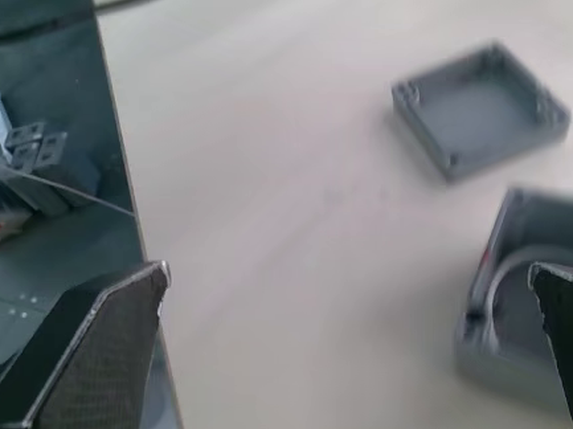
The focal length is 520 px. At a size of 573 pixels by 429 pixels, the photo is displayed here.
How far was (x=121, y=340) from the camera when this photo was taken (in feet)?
0.262

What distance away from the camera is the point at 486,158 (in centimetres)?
27.0

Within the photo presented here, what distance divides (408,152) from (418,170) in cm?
1.5

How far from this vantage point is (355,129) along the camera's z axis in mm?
320

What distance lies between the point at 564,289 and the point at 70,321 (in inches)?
3.20

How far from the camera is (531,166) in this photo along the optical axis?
0.270 meters

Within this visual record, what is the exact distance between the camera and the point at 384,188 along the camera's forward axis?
0.943 ft

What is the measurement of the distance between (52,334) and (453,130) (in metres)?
0.261

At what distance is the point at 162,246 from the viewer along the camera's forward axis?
0.311 m

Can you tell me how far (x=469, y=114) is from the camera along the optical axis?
29.3 cm

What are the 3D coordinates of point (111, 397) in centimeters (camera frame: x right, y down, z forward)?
(-2.5, 2.7, 7.5)

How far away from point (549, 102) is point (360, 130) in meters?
0.107

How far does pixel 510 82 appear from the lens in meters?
0.298

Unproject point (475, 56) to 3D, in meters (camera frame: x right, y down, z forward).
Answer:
(0.113, -0.094, 0.307)

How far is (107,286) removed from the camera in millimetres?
81

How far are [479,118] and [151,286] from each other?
24.5 cm

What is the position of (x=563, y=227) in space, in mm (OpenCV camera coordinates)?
(106, 5, 192)
